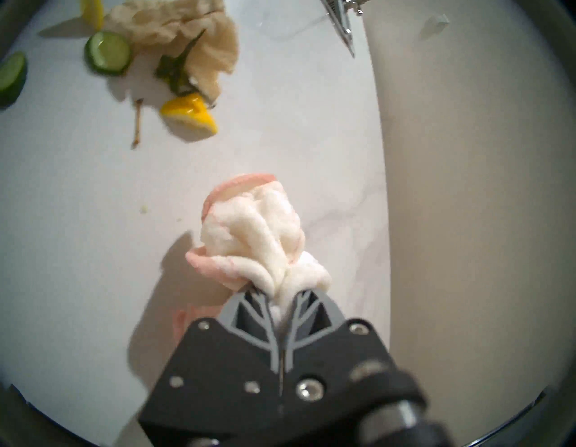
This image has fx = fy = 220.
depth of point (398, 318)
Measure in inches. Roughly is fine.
29 inches

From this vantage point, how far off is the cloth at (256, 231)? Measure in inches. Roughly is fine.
4 inches

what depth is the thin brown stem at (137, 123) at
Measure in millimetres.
112 millimetres

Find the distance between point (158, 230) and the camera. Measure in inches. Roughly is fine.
5 inches

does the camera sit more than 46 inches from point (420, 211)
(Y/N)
N

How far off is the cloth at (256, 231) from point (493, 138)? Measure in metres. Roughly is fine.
0.99 metres

